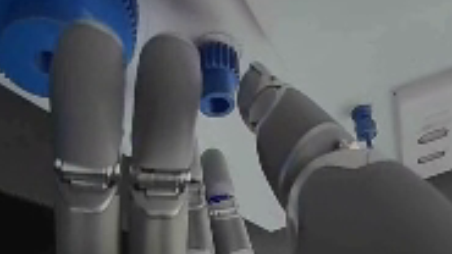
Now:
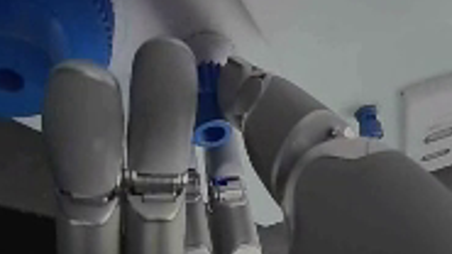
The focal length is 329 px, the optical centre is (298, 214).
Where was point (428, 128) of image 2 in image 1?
[422, 128]
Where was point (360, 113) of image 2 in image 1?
[355, 113]
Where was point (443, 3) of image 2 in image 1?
[421, 4]
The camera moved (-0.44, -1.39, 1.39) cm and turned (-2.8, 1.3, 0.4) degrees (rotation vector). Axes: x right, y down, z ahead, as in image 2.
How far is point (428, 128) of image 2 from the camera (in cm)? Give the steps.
Same point in image 1: (422, 128)
Lens distortion: too large to triangulate
Depth ≈ 20.0 cm
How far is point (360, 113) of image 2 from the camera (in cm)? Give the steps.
Same point in image 1: (355, 113)
Lens distortion: too large to triangulate
Depth ≈ 17.8 cm
